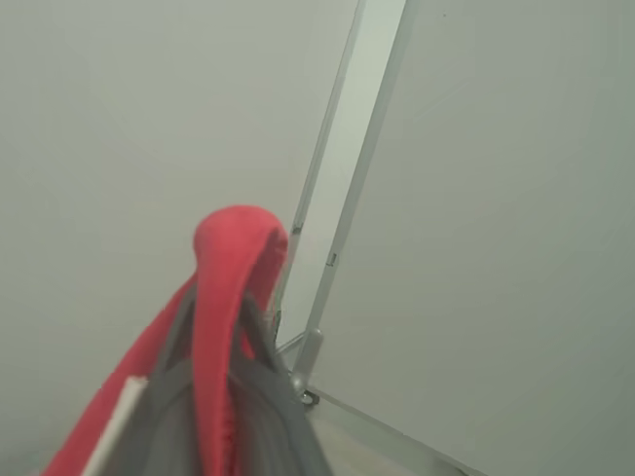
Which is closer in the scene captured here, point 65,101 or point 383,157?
point 65,101

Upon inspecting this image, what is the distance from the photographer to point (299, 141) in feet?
3.483

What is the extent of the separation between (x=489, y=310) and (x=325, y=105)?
54.2cm

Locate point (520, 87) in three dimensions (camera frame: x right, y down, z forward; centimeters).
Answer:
(36.3, -27.5, 94.6)

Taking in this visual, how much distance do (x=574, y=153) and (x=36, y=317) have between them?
919 millimetres

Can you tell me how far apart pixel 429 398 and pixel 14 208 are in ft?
2.945

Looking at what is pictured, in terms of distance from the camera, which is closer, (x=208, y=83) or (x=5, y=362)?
(x=5, y=362)

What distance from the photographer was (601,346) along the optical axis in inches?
36.70

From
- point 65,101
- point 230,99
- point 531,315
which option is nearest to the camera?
point 65,101

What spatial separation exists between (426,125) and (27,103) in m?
0.748

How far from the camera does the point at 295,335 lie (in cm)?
123.6

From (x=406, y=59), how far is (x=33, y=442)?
3.180 feet

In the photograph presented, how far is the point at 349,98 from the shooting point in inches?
44.77

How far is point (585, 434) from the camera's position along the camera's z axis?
3.126ft

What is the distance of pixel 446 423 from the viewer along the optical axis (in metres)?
1.061

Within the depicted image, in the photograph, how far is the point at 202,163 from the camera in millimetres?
796

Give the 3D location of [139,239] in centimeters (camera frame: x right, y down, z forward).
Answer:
(-28.2, 0.5, 73.3)

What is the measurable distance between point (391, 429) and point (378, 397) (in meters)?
0.074

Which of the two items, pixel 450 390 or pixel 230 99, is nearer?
pixel 230 99

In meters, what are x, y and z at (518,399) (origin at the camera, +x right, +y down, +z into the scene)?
(0.374, 0.307, 0.995)

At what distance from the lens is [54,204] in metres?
0.563

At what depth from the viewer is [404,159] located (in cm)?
102.5

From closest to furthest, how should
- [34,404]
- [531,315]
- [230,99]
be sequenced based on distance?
[34,404]
[230,99]
[531,315]
